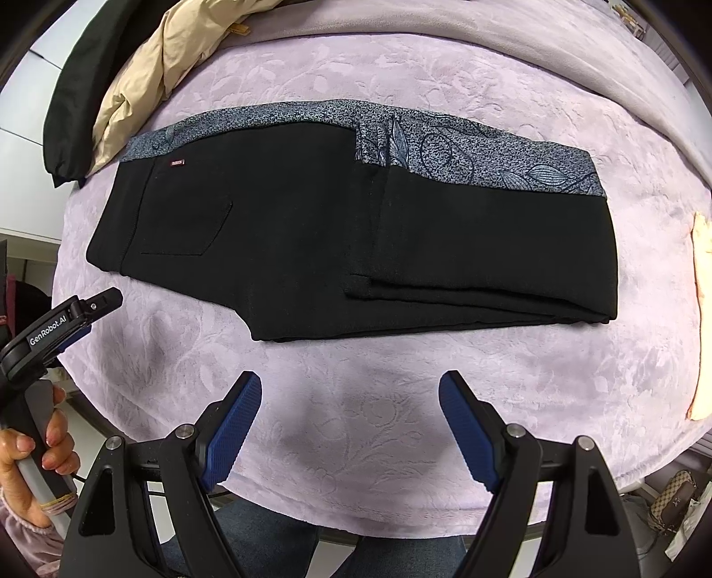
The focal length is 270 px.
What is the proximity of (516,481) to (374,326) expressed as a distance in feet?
0.454

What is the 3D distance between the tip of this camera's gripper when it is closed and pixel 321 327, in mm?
61

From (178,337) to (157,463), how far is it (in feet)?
0.614

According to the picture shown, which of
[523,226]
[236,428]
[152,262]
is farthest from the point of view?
[152,262]

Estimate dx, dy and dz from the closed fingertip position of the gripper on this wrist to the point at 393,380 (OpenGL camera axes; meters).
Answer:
(0.031, -0.021, -0.063)

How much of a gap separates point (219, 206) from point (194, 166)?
63 millimetres

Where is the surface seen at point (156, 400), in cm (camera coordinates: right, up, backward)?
(-19.7, -10.1, -21.5)

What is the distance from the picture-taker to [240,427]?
0.088 metres

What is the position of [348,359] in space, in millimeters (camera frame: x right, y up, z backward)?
(-1, -42, -198)

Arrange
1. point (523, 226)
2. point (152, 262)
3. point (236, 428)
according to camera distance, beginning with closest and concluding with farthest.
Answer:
point (236, 428) < point (523, 226) < point (152, 262)

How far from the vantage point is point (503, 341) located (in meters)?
0.182

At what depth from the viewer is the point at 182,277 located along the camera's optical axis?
0.209 m

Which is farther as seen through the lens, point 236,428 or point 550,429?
point 550,429

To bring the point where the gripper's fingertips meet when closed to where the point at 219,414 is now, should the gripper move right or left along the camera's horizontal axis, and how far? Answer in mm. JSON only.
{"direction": "left", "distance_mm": 46}

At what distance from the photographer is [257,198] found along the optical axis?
19.6 cm

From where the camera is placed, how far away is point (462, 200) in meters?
0.168

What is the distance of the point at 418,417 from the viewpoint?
18.6cm

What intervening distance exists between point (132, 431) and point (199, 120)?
34.5 cm

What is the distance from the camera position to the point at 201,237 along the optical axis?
205 millimetres

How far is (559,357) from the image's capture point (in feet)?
0.565

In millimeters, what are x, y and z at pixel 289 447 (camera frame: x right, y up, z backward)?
(-49, -118, -197)

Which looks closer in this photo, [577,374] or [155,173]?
[577,374]

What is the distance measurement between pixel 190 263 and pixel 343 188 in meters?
0.144

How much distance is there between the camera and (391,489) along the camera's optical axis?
181 mm

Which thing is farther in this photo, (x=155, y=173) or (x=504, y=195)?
(x=155, y=173)

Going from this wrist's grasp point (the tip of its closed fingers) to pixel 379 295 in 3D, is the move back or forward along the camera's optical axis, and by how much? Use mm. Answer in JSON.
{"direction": "forward", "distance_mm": 47}

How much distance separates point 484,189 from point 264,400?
0.761ft
